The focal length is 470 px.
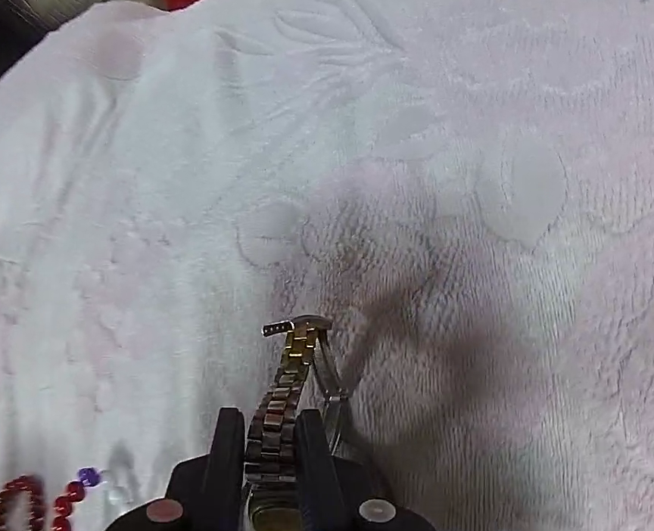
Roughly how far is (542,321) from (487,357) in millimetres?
24

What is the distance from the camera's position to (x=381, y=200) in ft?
0.67

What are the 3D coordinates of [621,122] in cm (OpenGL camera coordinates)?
(13.1, 6.4, -16.8)

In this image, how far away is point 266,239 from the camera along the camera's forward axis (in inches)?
8.85

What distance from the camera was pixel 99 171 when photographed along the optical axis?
366mm

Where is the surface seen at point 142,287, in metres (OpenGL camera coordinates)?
(-0.106, -0.012, -0.255)

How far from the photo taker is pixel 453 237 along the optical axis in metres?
0.18

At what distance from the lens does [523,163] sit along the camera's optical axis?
0.18 metres

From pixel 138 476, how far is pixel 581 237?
223mm

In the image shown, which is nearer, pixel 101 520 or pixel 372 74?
pixel 101 520

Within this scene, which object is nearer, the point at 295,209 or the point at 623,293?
the point at 623,293

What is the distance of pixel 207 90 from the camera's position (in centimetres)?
33.2

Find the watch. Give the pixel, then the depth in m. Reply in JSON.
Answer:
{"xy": [282, 426], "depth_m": 0.124}

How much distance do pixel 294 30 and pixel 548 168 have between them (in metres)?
0.22

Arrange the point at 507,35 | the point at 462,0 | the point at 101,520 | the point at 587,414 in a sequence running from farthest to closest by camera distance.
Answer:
the point at 462,0 → the point at 507,35 → the point at 101,520 → the point at 587,414

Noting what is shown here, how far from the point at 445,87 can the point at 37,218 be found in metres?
0.40

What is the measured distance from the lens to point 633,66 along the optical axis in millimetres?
175

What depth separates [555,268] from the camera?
6.19 inches
